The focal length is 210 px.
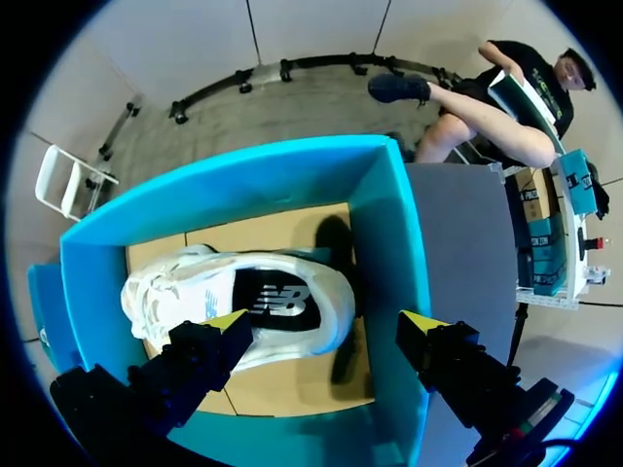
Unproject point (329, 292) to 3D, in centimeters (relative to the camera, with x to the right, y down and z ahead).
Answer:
(0.3, 3.0, 11.5)

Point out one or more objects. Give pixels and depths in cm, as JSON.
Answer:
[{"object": "white sneaker", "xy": [244, 303], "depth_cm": 18.3}]

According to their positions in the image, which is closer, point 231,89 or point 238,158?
point 238,158

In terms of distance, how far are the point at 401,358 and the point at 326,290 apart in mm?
85

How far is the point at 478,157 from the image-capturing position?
1132 mm

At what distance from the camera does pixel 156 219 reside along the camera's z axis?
14.6cm

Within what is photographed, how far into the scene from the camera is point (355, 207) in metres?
0.208

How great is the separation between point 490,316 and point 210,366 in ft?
1.282

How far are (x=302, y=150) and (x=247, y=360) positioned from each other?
0.154 metres

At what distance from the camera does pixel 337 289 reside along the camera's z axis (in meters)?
0.124

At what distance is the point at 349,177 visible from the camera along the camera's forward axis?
0.156 m

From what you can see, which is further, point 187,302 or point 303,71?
point 303,71

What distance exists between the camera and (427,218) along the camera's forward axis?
0.257 meters

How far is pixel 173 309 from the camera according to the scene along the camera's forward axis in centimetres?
13.5

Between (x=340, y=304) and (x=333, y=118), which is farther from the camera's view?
(x=333, y=118)

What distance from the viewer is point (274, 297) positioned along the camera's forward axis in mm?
183

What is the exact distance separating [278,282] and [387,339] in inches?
4.37

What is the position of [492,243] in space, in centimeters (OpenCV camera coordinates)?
(28.1, 0.7, 26.0)
